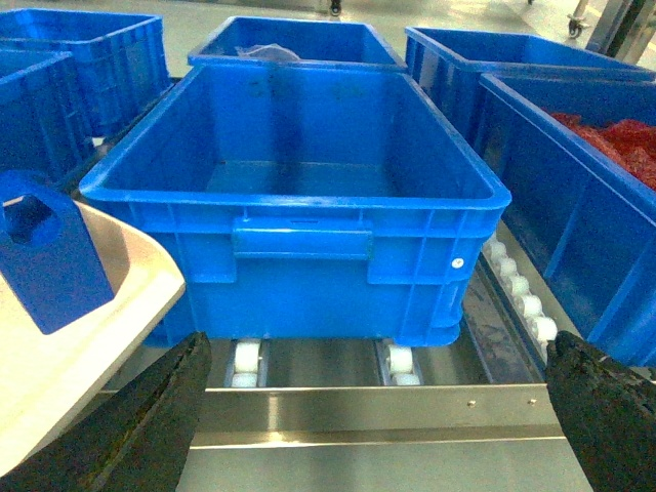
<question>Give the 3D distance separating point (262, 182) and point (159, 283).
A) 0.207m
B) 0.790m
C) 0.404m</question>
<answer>C)</answer>
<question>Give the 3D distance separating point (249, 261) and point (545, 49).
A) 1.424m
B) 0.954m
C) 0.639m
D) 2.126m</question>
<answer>B)</answer>
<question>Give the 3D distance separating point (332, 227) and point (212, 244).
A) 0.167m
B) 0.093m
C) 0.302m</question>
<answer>B)</answer>
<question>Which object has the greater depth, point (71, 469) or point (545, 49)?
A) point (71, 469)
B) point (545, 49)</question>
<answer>B)</answer>
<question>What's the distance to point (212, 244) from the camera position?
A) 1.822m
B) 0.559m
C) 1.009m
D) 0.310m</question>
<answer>D)</answer>
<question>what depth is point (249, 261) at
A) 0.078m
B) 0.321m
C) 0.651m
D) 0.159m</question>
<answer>B)</answer>
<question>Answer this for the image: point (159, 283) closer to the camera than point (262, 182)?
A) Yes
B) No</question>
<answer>A)</answer>
